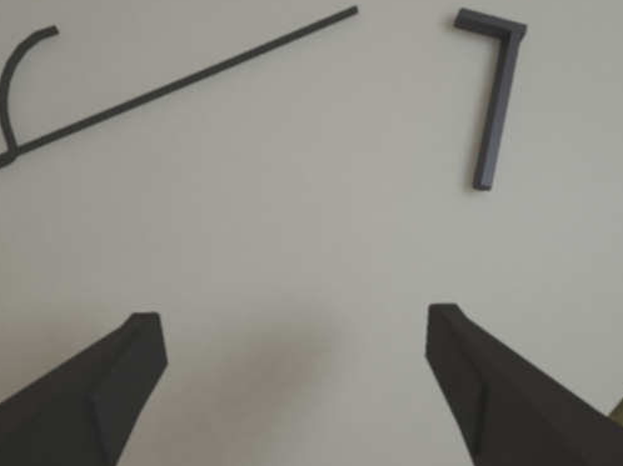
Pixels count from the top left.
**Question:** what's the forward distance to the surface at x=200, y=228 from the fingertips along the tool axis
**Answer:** Around 0.058 m forward.

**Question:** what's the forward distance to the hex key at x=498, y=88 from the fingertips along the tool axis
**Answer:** Around 0.083 m forward.

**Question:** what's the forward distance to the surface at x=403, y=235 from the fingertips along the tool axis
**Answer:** Around 0.061 m forward.

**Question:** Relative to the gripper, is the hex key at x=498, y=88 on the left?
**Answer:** no

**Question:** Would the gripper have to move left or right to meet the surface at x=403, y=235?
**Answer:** I'm going with right.

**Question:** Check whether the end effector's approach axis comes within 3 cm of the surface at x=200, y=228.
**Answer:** no

